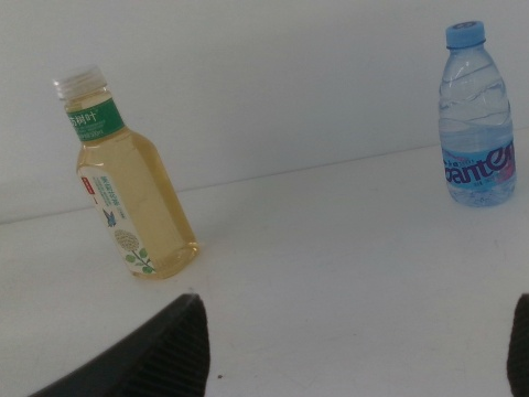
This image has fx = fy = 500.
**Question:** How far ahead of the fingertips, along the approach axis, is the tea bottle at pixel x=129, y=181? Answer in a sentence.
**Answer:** That'd be 0.320 m.

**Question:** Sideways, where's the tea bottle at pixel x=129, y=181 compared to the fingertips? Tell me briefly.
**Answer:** Roughly 0.188 m to the left.

